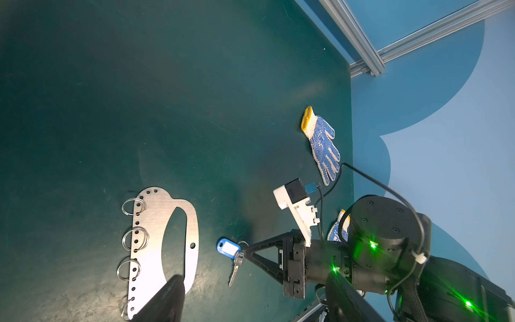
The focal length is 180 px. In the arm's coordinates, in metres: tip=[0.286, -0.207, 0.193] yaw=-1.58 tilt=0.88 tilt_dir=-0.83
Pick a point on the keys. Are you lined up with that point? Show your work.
Keys: at (228, 247)
Going straight down, the gripper lands at: (155, 234)
Error right in the image ≈ 0.108 m
Error up in the image ≈ -0.034 m
Image right, in the arm's axes = (cos(yaw), sin(yaw)) = (cos(-1.58), sin(-1.58)) = (-0.009, -1.000)
Image up, in the arm's axes = (-sin(yaw), cos(yaw)) = (1.000, -0.009)
Move = error right × image right + error up × image up = 0.108 × (-0.009, -1.000) + (-0.034) × (1.000, -0.009) = (-0.035, -0.108) m
Goal = tip + move = (0.286, -0.207) + (-0.035, -0.108) = (0.251, -0.315) m
Length of the move = √((-0.035)² + (-0.108)²) = 0.114 m
Lined up (within 0.02 m)? 0.114 ≥ 0.02, so no
